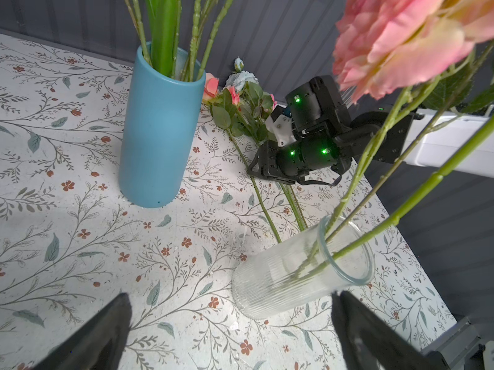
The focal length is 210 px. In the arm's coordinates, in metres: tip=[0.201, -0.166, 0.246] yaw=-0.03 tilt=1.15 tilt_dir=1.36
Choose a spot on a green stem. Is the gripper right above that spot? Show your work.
Green stem: pixel (273, 226)
Where the gripper would land: (159, 337)
Gap right in the image ≈ 0.194 m
Gap up in the image ≈ 0.183 m
Image right, in the arm's axes = (cos(yaw), sin(yaw)) = (cos(-0.03), sin(-0.03)) = (1.000, -0.030)
Image up, in the arm's axes = (-sin(yaw), cos(yaw)) = (0.030, 1.000)
Move = gap right · image right + gap up · image up = 0.194 · (1.000, -0.030) + 0.183 · (0.030, 1.000) = (0.199, 0.177) m
New position = tip + move = (0.201, -0.166) + (0.199, 0.177) = (0.400, 0.011) m
Length of the move = √(0.199² + 0.177²) = 0.266 m
Lined up (within 0.02 m)? 0.266 ≥ 0.02, so no
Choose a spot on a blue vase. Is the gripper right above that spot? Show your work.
Blue vase: pixel (163, 100)
Where the gripper would land: (159, 337)
Gap right in the image ≈ -0.058 m
Gap up in the image ≈ 0.174 m
Image right, in the arm's axes = (cos(yaw), sin(yaw)) = (cos(-0.03), sin(-0.03)) = (1.000, -0.030)
Image up, in the arm's axes = (-sin(yaw), cos(yaw)) = (0.030, 1.000)
Move = gap right · image right + gap up · image up = -0.058 · (1.000, -0.030) + 0.174 · (0.030, 1.000) = (-0.053, 0.176) m
New position = tip + move = (0.201, -0.166) + (-0.053, 0.176) = (0.148, 0.010) m
Length of the move = √((-0.053)² + 0.176²) = 0.184 m
Lined up (within 0.02 m)? 0.184 ≥ 0.02, so no
